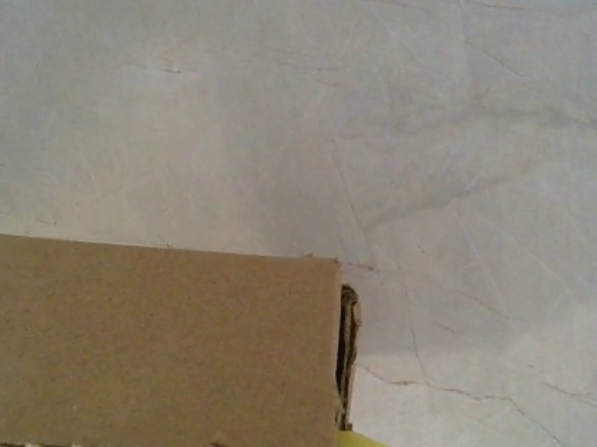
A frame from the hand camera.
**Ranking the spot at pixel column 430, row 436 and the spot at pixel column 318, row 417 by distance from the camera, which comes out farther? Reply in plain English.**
Probably the spot at pixel column 430, row 436.

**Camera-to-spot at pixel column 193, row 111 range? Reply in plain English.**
I'd estimate 10.3 inches.

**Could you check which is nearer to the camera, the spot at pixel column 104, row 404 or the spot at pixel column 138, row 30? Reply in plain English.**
Looks like the spot at pixel column 104, row 404.

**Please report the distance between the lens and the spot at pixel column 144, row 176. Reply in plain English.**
I'd say 10.6 inches.

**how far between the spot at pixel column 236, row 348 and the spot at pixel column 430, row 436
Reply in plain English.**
Looks like 7.9 inches.

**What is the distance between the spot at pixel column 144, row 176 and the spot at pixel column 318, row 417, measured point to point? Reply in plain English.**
8.5 inches

